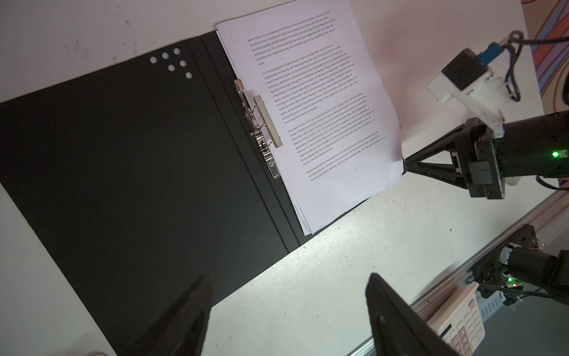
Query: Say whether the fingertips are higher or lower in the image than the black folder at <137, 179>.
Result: The fingertips are lower in the image.
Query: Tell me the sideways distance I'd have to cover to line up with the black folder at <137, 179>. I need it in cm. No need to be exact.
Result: Best guess: 18 cm left.
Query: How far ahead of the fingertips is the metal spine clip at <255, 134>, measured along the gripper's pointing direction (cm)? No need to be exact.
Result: Approximately 21 cm.
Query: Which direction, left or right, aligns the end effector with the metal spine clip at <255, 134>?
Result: Pretty sure it's left.
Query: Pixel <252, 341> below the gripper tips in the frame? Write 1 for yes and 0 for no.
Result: 1.
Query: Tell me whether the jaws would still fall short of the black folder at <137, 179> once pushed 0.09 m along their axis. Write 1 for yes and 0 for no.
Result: 1
